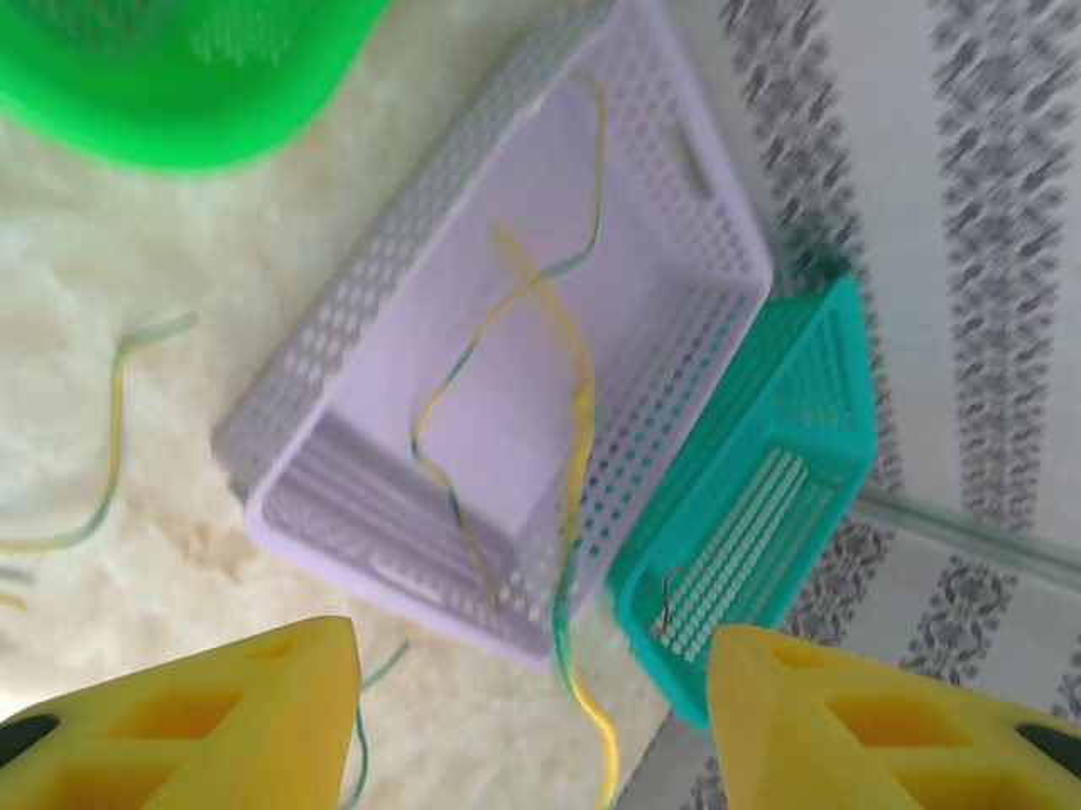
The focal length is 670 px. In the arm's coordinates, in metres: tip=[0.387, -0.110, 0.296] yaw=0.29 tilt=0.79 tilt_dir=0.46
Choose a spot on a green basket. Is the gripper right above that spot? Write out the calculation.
Green basket: pixel (181, 100)
Where the gripper would land: (70, 335)
Gap right in the image ≈ 0.031 m
Gap up in the image ≈ 0.088 m
Image right, in the arm's axes = (cos(yaw), sin(yaw)) = (cos(0.29), sin(0.29)) = (0.958, 0.286)
Image up, in the arm's axes = (-sin(yaw), cos(yaw)) = (-0.286, 0.958)
Move = gap right × image right + gap up × image up = 0.031 × (0.958, 0.286) + 0.088 × (-0.286, 0.958) = (0.005, 0.093) m
Goal = tip + move = (0.387, -0.110) + (0.005, 0.093) = (0.392, -0.017) m
Length of the move = √(0.005² + 0.093²) = 0.093 m
Lined up (within 0.02 m)? 0.093 ≥ 0.02, so no
